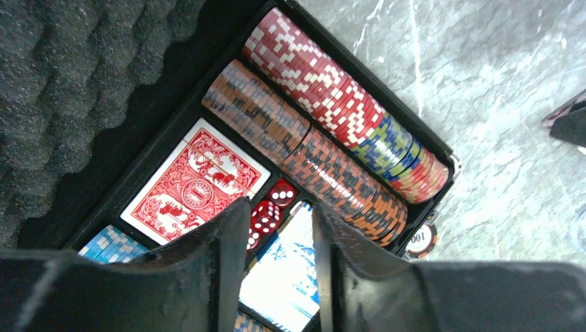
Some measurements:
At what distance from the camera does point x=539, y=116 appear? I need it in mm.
287
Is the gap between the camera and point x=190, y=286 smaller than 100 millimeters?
Yep
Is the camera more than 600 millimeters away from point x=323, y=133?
Nope
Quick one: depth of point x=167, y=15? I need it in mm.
162
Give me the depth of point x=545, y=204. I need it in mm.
299
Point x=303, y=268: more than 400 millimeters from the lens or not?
Nope
